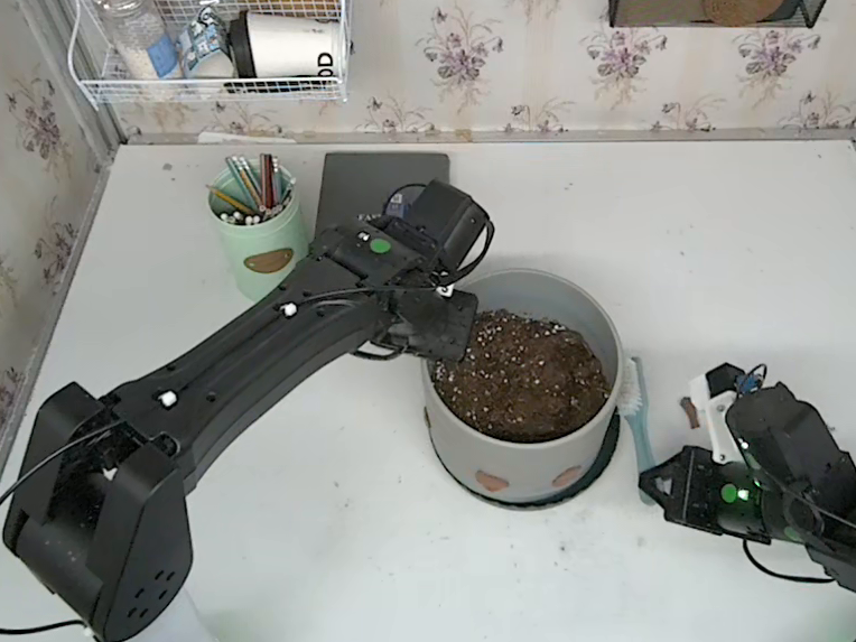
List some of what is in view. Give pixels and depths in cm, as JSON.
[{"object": "white cup black rim", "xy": [259, 46], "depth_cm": 94.9}, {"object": "dark grey book", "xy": [351, 182], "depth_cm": 113.5}, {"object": "clear plastic bottle", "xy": [126, 6], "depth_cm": 85.9}]
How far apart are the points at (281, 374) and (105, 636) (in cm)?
22.0
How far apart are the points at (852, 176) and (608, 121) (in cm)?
35.9
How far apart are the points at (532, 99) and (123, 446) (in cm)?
86.8
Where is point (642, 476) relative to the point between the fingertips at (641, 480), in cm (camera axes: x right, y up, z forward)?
0.0, 0.5, -0.6
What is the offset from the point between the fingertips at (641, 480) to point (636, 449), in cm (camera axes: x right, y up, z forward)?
0.1, 2.2, 2.6
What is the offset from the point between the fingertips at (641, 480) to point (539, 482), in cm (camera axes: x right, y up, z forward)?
-9.9, -0.6, 1.2
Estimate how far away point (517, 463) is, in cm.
81.2
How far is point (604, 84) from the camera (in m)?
1.215
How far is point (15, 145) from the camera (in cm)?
102.9
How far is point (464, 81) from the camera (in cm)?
120.1
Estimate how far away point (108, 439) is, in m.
0.474
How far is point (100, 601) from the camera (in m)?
0.446
